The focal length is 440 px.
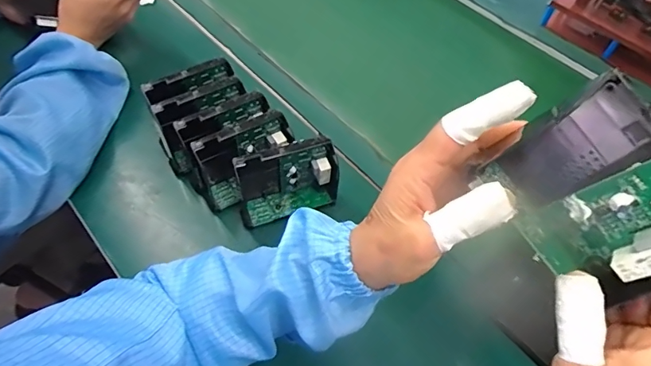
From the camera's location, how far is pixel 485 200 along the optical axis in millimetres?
256

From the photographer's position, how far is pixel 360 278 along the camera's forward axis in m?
0.292

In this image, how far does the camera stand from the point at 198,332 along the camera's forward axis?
1.109 ft

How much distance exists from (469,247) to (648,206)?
8.19 inches

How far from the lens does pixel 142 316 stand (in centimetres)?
32.3

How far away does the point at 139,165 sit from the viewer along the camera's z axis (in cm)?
55.6

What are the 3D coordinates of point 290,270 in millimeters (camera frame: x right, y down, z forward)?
(-25, 62, 315)

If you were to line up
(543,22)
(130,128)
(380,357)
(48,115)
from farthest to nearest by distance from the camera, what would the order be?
(543,22) > (130,128) > (48,115) > (380,357)

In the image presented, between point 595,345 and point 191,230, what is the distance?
0.417 meters

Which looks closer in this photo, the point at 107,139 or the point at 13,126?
the point at 13,126

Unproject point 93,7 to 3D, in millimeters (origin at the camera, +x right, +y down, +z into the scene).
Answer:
(-298, -225, 569)

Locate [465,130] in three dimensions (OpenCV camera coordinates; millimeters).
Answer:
(82, -31, 260)

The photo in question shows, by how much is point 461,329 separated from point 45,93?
51.8 cm

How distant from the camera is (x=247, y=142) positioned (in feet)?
1.649

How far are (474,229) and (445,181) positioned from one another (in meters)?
0.044

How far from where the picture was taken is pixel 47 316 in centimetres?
29.7

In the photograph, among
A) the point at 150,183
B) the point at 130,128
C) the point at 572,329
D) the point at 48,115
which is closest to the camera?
the point at 572,329

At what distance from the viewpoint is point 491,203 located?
10.01 inches

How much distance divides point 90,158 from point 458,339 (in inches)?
18.18

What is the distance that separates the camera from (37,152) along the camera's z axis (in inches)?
18.90

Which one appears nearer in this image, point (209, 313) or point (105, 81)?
point (209, 313)

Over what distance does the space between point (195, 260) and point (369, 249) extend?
6.36 inches
